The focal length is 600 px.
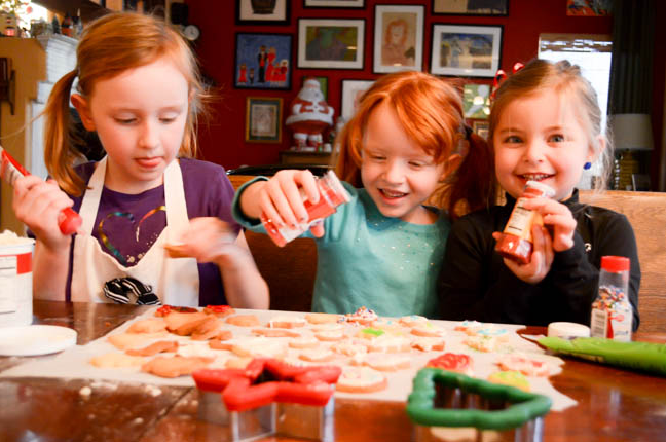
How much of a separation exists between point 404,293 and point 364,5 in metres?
4.83

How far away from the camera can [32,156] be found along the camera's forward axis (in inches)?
163

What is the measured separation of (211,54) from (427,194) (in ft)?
16.4

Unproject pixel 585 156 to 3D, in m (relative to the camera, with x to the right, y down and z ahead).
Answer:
(0.52, -0.13, 1.24)

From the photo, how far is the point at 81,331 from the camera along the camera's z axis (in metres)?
0.88

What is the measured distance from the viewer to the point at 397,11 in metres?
5.62

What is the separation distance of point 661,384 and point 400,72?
860 mm

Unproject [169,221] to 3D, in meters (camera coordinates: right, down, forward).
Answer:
(-0.36, 0.00, 1.32)

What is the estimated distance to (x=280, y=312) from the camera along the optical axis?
3.35 ft

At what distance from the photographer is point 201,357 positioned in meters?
0.75

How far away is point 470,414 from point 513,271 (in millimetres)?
642

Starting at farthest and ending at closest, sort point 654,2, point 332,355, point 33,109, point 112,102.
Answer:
point 654,2, point 33,109, point 112,102, point 332,355

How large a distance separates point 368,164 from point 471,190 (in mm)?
310

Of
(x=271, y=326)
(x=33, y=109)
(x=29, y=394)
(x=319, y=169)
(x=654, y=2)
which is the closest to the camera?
(x=29, y=394)

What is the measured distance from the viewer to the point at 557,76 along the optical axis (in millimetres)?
1253

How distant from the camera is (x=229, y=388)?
0.56m

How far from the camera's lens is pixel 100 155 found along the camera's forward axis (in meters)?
2.75

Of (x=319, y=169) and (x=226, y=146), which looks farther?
(x=226, y=146)

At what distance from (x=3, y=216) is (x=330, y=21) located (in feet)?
10.8

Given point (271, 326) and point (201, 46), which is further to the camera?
point (201, 46)

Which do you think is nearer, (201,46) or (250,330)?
(250,330)

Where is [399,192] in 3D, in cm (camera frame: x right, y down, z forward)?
(14, -6, 124)

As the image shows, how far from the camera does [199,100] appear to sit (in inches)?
57.1
